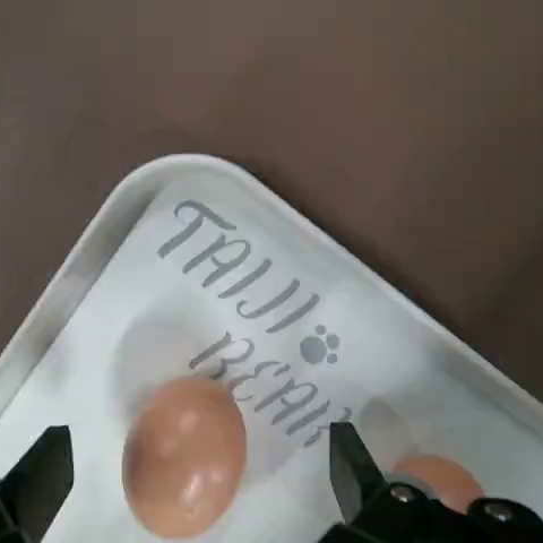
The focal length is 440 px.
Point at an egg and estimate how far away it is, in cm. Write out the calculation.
Position in the image: (183, 458)
Opposite edges: (122, 457), (244, 457)
Apparent size = 244 - 122 = 122 px
Real size ≈ 4.3 cm
Distance = focal length · real size / apparent size = 440 · 4.3 / 122 = 15.5 cm
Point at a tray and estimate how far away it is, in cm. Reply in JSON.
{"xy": [196, 274], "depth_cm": 16.4}
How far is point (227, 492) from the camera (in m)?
0.148
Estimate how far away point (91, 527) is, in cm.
18.4
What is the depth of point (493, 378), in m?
0.170
